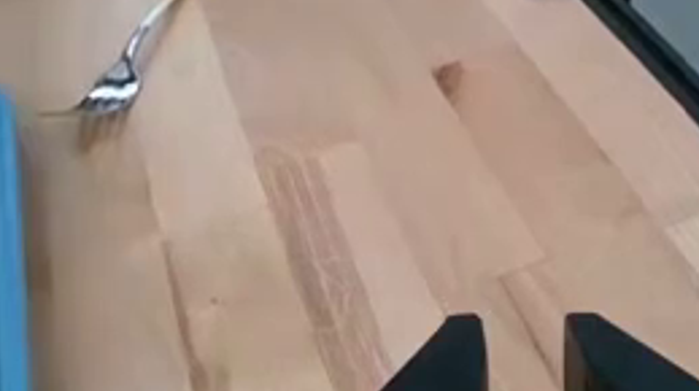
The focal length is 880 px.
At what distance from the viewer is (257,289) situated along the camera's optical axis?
1.129 feet

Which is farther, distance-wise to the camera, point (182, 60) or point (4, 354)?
point (182, 60)

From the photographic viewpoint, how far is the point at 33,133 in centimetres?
43.8

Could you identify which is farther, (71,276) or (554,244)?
(71,276)

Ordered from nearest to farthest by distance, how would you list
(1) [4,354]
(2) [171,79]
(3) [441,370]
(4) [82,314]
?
(3) [441,370], (1) [4,354], (4) [82,314], (2) [171,79]

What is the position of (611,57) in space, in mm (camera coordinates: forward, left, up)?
(400, -123, 65)

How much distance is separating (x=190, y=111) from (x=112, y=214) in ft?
0.221

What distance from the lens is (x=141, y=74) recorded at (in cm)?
45.6

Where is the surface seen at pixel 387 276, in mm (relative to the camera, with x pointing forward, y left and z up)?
(336, -15, -31)

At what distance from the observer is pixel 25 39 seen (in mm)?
499

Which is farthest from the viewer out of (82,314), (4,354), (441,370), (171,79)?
(171,79)

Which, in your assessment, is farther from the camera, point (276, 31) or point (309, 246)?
point (276, 31)

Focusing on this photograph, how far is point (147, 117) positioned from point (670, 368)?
0.374 meters

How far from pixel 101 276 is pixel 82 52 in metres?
0.163

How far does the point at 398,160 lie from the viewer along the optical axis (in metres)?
0.379

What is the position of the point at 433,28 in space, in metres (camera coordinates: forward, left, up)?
(0.441, -0.043, 0.085)

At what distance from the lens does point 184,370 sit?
1.063 ft

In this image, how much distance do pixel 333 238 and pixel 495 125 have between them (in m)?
0.090

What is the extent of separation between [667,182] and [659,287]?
0.177ft

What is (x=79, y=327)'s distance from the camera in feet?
1.139

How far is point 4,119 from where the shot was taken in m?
0.410

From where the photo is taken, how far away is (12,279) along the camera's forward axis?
339 millimetres
